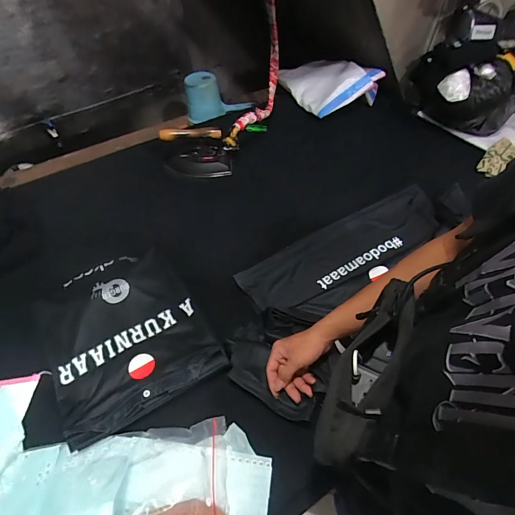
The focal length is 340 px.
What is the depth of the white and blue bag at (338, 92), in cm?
122.4
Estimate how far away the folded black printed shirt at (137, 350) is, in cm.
67.1
